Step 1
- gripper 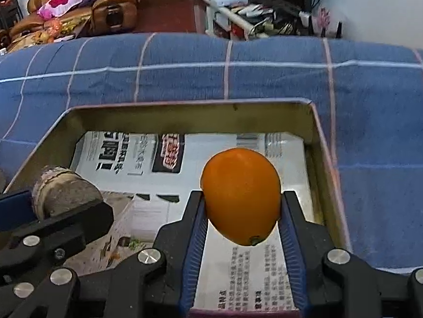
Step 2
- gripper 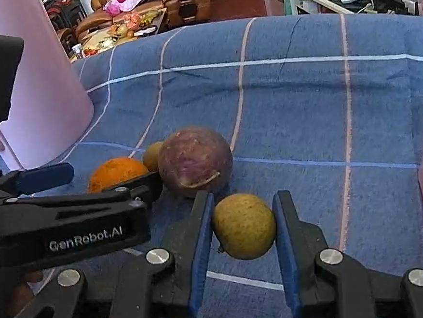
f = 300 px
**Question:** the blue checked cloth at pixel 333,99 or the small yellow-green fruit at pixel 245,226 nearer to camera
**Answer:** small yellow-green fruit

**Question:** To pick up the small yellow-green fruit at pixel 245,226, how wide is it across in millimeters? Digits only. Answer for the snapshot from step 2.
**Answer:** 22

